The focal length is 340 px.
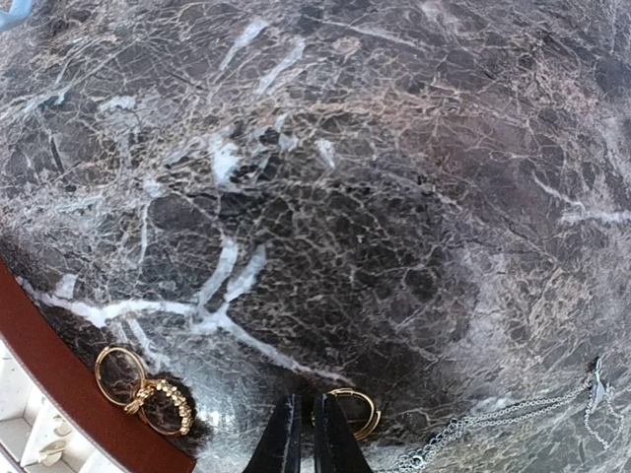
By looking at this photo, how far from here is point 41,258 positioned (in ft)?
0.332

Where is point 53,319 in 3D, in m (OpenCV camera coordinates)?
(-0.096, 0.031, 0.101)

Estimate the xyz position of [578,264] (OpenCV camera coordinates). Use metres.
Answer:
(0.096, 0.010, 0.092)

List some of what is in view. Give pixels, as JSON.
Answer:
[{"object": "thin gold ring", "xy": [360, 413]}, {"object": "fine silver chain", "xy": [512, 413]}]

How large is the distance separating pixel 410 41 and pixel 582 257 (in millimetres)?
96

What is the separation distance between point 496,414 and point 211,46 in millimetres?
159

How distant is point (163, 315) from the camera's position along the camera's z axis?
0.099 meters

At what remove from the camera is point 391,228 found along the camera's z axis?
0.314 ft

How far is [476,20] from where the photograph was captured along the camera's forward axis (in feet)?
0.305

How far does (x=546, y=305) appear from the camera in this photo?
93 mm

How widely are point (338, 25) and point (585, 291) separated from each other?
127 millimetres

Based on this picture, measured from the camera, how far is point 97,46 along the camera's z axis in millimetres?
99

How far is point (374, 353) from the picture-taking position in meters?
0.096

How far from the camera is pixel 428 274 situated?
0.095 metres

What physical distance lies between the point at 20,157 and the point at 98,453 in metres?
0.116
